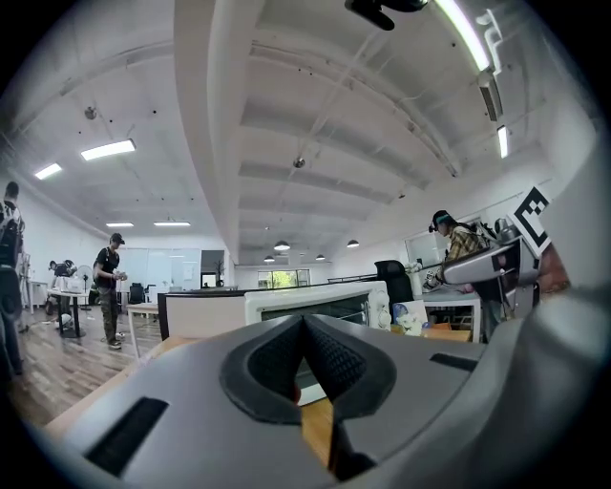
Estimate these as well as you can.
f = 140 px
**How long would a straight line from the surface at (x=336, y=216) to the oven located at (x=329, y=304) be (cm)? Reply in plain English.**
The distance separating the surface at (x=336, y=216) and the oven located at (x=329, y=304) is roughly 570.8 cm.

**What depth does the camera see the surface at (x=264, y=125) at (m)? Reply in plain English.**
The surface at (x=264, y=125) lies at roughly 1.965 m from the camera.

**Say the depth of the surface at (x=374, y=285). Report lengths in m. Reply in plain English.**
The camera is separated from the surface at (x=374, y=285) by 0.401 m.

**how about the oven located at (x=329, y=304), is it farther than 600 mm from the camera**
Nope.

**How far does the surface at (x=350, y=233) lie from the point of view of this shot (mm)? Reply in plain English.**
The camera sees the surface at (x=350, y=233) at a depth of 6703 mm.

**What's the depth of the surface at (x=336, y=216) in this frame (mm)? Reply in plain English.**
The camera is separated from the surface at (x=336, y=216) by 5733 mm.

